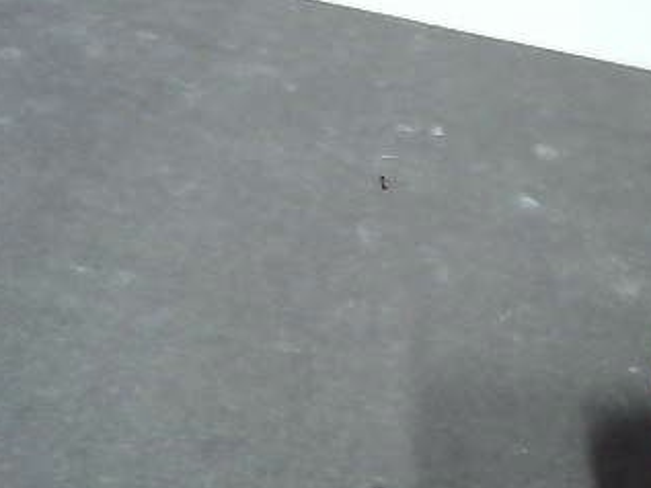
<question>closest to cam between the spot at pixel <40, 415> and the spot at pixel <576, 80>?</question>
<answer>the spot at pixel <40, 415></answer>
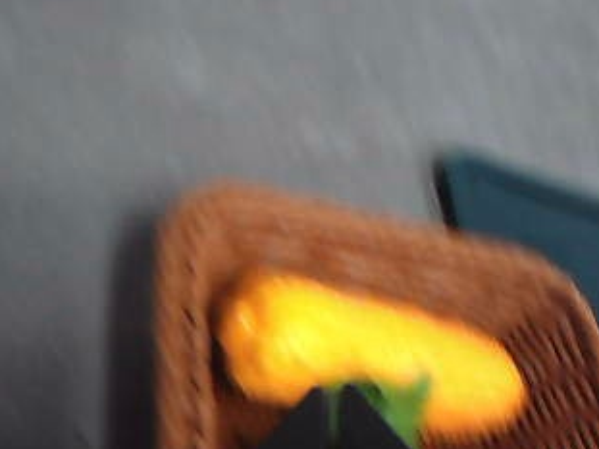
<question>closest to cam between the spot at pixel <214, 147> and the spot at pixel <440, 438>?</question>
<answer>the spot at pixel <440, 438></answer>
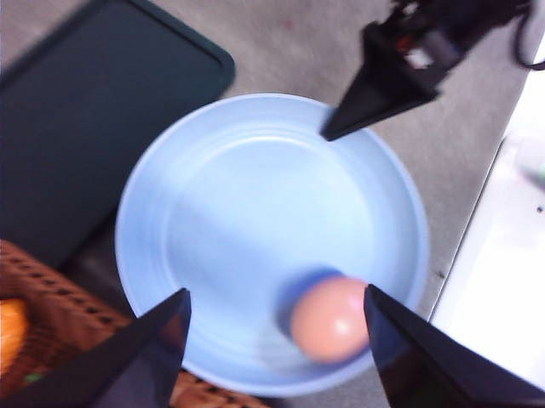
<question>closest to cam between the spot at pixel <390, 119> and the spot at pixel <408, 108>?</question>
<answer>the spot at pixel <408, 108></answer>
